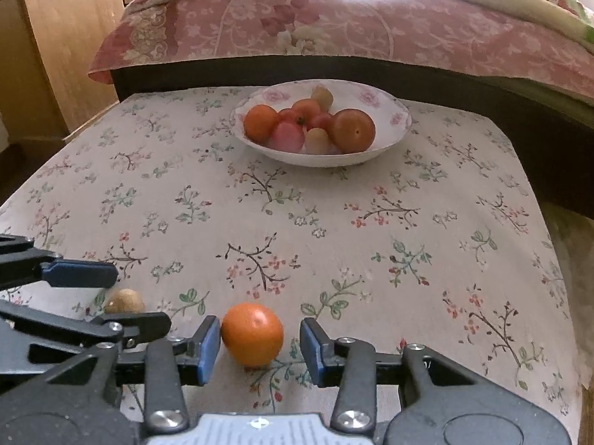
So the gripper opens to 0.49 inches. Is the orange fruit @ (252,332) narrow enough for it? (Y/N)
N
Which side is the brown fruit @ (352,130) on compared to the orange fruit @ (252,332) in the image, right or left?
Right
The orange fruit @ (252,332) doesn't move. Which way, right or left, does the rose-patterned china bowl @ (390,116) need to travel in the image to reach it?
Left
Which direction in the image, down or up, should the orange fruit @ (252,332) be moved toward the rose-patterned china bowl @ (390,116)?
Up
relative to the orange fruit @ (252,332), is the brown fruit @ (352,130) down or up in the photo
Up
